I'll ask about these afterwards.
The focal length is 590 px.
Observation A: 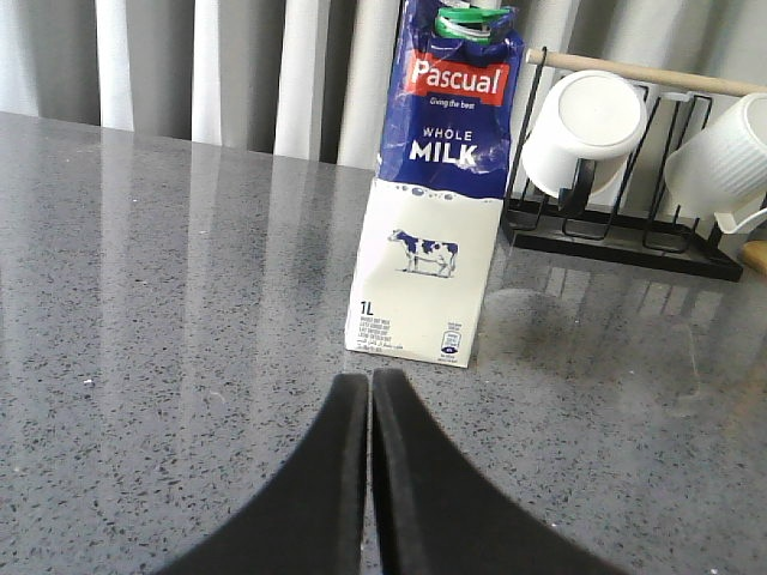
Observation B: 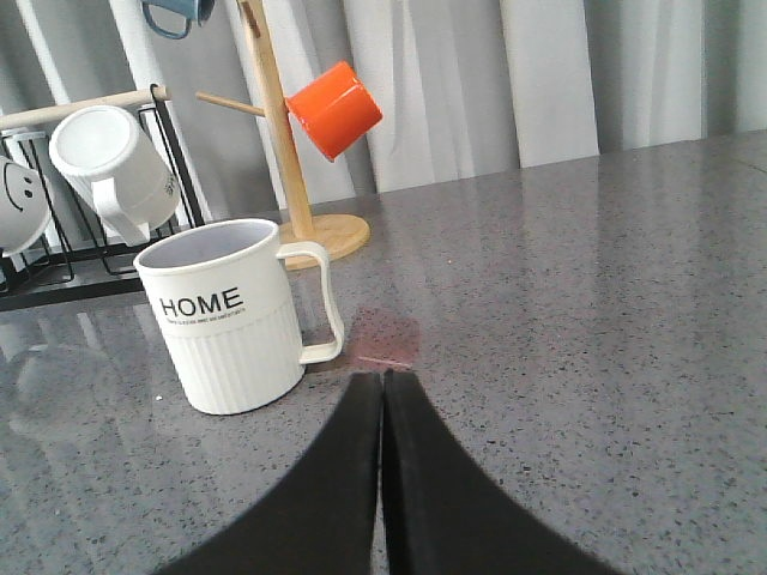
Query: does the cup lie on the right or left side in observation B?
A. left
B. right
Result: A. left
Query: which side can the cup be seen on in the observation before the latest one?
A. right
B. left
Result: A. right
